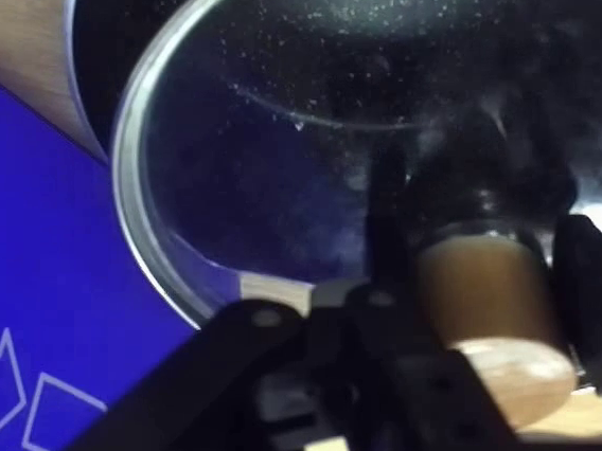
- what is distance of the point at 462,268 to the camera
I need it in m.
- about 0.158 m
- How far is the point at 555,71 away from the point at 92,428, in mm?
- about 116 mm
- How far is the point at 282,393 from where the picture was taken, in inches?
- about 4.6 in
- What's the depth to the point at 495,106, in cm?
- about 16.6 cm
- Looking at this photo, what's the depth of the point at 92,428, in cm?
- about 9.8 cm
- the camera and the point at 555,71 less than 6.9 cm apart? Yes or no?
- no
